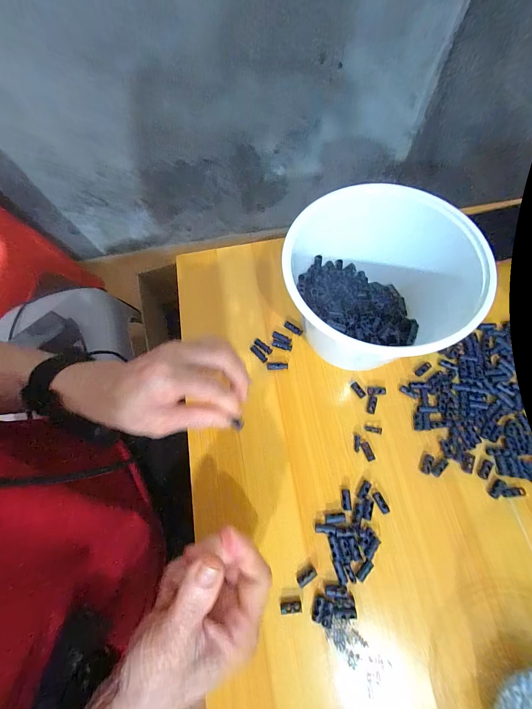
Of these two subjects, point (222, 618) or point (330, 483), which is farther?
point (330, 483)

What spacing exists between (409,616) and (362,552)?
0.06 m

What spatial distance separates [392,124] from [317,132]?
0.676 feet

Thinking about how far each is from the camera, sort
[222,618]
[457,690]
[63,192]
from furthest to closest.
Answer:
[63,192], [457,690], [222,618]

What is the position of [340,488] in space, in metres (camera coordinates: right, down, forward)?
(0.072, 0.130, 0.281)

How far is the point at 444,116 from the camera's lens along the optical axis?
0.75 m

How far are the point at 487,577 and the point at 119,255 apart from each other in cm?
117.0

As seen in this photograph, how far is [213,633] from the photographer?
190 mm

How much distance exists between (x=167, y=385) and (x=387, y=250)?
0.27 metres

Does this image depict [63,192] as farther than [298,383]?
Yes

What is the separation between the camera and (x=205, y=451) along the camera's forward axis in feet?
0.99

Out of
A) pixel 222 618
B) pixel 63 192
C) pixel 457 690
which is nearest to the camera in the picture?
pixel 222 618

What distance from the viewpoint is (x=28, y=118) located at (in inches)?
25.97

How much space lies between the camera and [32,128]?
67.6cm

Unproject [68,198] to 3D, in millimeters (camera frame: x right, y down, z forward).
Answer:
(-556, -440, 822)

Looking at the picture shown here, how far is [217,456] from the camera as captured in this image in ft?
0.98

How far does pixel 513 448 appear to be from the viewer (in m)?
0.29

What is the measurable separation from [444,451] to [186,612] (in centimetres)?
25.7

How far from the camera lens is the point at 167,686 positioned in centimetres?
17.1

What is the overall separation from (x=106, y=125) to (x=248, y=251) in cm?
61.6

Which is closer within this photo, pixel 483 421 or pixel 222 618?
pixel 222 618

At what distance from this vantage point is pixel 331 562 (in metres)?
0.26

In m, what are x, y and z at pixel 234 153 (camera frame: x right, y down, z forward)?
(-0.084, -0.547, 0.795)
